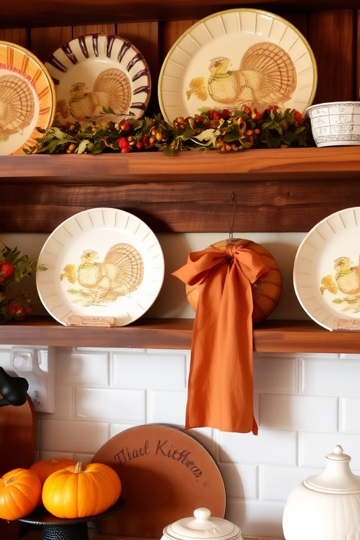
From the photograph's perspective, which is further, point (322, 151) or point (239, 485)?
point (239, 485)

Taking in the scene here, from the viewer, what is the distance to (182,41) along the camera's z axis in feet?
5.77

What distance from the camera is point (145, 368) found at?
75.5 inches

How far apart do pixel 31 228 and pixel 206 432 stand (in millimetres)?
656

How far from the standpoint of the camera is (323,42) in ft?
5.77

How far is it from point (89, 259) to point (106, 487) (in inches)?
20.4

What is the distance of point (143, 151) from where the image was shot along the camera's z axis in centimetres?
166

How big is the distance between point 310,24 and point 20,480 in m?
1.20

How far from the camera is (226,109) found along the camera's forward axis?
1.68 metres

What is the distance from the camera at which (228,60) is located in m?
1.75

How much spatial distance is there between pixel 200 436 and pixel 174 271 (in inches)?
16.5

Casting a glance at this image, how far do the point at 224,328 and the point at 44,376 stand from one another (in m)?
0.54

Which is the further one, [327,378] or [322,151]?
[327,378]

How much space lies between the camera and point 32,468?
1.83m

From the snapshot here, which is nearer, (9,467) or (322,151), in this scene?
(322,151)

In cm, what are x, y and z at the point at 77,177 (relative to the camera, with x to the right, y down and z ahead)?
(-22, -20, 173)

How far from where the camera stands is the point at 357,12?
68.5 inches

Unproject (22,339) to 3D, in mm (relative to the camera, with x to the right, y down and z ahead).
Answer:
(-343, 152, 1748)

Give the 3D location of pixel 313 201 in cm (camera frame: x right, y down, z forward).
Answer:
(31, -16, 179)

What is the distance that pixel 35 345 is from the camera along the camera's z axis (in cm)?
187

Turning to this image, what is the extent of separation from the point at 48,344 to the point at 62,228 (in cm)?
30
